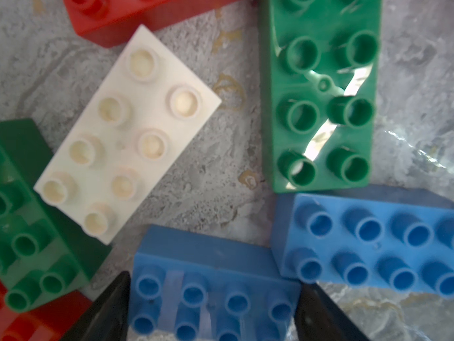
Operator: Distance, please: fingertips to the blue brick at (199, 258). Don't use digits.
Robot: nineteen millimetres
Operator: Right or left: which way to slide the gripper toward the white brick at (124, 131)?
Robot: left
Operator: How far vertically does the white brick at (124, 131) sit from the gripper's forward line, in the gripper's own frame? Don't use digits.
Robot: up: sixty-three millimetres
